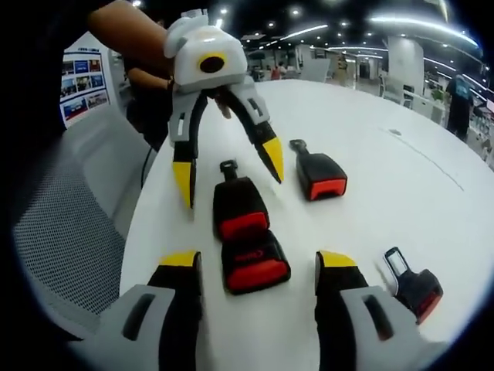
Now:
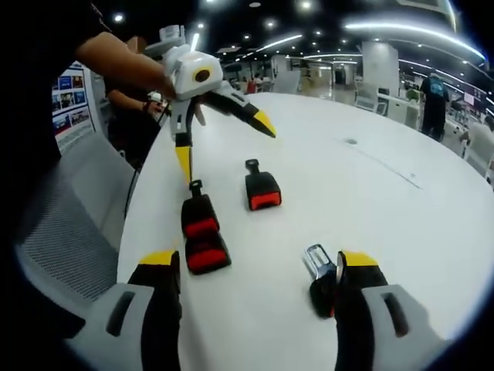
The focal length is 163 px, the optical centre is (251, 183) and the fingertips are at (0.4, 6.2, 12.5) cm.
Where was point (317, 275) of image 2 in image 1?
[397, 286]
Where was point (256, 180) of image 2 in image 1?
[315, 162]
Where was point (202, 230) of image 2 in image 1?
[246, 228]
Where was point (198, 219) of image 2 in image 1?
[240, 213]
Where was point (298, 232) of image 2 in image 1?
[368, 230]
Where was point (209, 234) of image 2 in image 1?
[257, 235]
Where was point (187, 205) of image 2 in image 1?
[221, 192]
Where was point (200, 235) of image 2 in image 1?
[243, 235]
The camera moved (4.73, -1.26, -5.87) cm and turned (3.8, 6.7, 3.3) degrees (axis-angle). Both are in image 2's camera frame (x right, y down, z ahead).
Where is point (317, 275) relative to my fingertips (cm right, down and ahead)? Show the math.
In image 1: (397, 286)
Lens distortion: too large to triangulate
Depth by eye: about 14.2 cm
Right of the camera: about 7.0 cm
Down from the camera: about 9.7 cm
From the fingertips = (right, down, depth) - fingertips = (7.0, 9.7, 14.2) - (0.4, 6.2, 12.5) = (6.6, 3.5, 1.7) cm
Between the fingers? no
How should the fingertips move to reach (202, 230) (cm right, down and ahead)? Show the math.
In image 1: (246, 228)
Lens distortion: too large to triangulate
Depth by eye: about 19.9 cm
Right of the camera: about -6.3 cm
Down from the camera: about 6.1 cm
From the fingertips = (right, down, depth) - fingertips = (-6.3, 6.1, 19.9) - (0.4, 6.2, 12.5) = (-6.7, -0.1, 7.4) cm
Between the fingers? no
